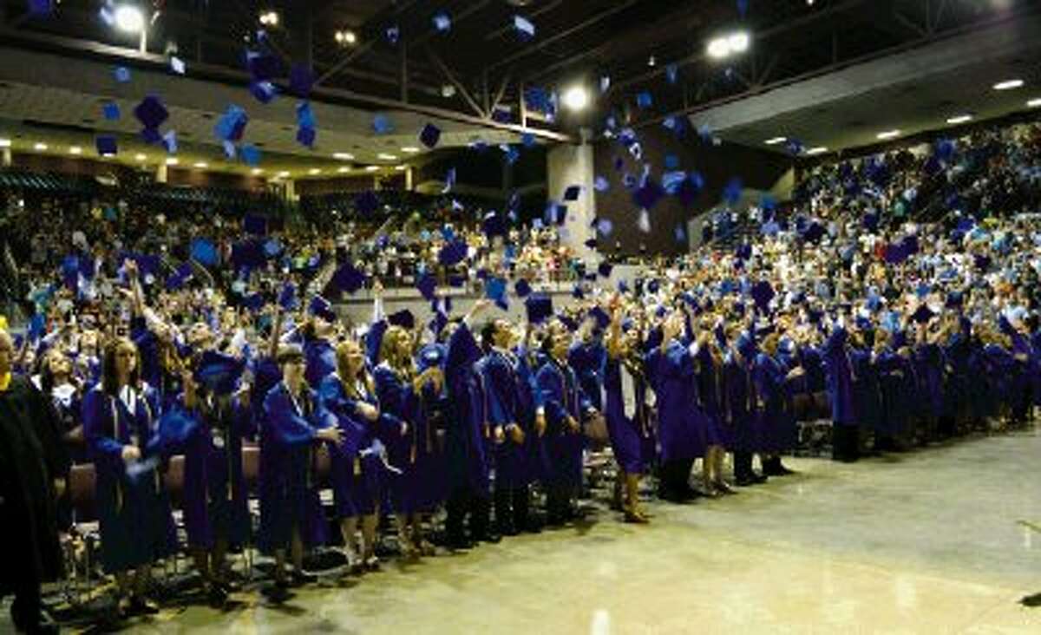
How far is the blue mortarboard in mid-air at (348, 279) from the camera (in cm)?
693.8
